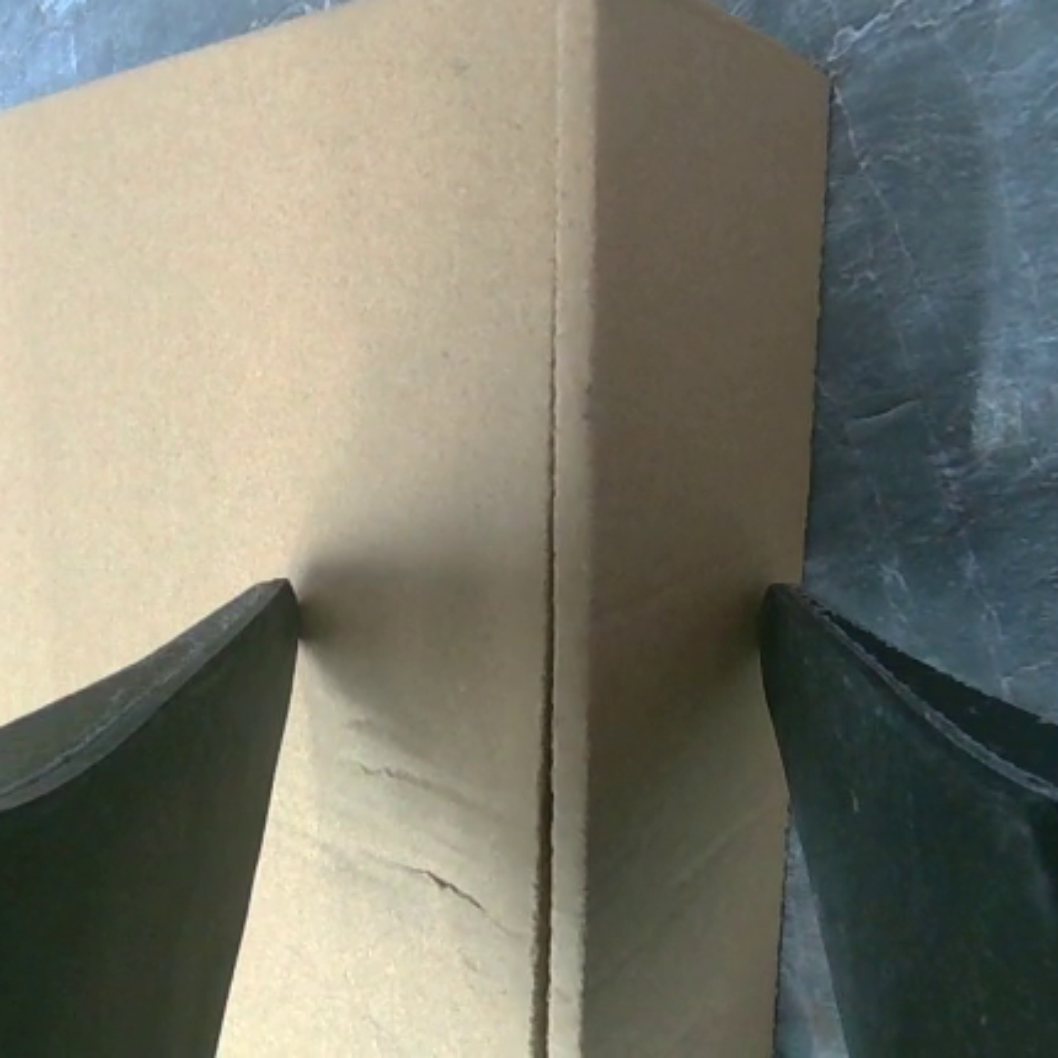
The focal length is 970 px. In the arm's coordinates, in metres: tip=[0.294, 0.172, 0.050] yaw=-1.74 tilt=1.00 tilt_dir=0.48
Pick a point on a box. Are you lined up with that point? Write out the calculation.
Box: pixel (397, 301)
Where the gripper would land if lowered straight down: (531, 604)
Error right in the picture ≈ -0.002 m
Error up in the picture ≈ 0.045 m
Picture right, in the arm's axes = (cos(yaw), sin(yaw)) = (cos(-1.74), sin(-1.74)) = (-0.168, -0.986)
Picture up, in the arm's axes = (-sin(yaw), cos(yaw)) = (0.986, -0.168)
Move = error right × picture right + error up × picture up = -0.002 × (-0.168, -0.986) + 0.045 × (0.986, -0.168) = (0.045, -0.006) m
Goal = tip + move = (0.294, 0.172) + (0.045, -0.006) = (0.339, 0.166) m
Distance to move = √(0.045² + (-0.006)²) = 0.045 m
Lined up (within 0.02 m)? 0.045 ≥ 0.02, so no
